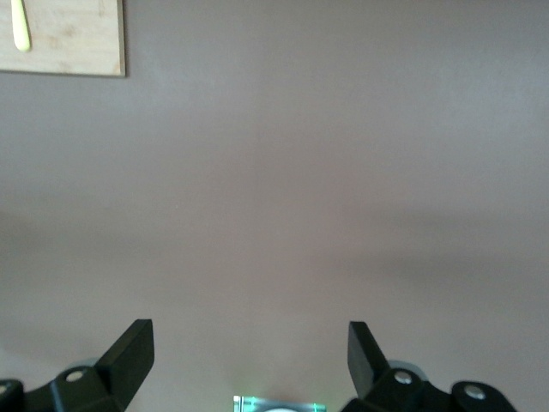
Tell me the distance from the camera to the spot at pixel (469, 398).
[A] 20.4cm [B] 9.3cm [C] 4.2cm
[B]
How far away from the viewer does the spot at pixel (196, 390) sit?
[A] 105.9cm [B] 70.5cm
[B]
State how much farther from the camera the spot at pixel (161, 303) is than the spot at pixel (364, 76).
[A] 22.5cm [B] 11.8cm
[B]
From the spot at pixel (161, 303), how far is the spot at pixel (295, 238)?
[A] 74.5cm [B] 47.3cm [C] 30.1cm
[C]
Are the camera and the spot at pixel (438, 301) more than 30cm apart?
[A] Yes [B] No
[A]
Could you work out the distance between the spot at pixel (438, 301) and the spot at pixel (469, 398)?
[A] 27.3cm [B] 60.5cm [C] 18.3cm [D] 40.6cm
[B]
